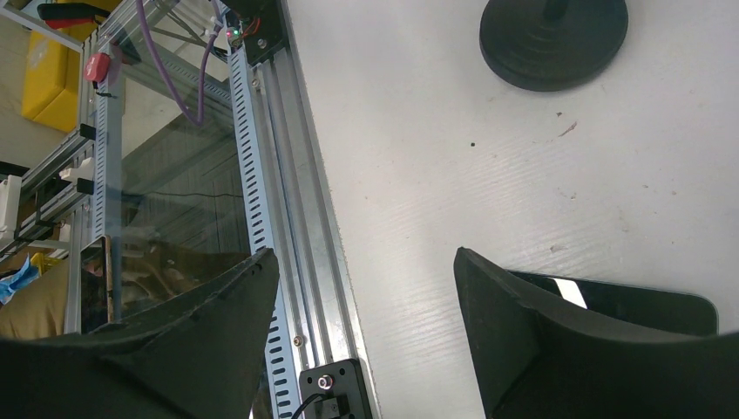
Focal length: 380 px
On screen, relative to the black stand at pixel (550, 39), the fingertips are lower.
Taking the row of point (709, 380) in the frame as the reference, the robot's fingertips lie above it.
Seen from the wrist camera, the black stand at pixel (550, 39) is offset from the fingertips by 15.1 cm to the right.
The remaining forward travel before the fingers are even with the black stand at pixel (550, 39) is 22.8 cm.
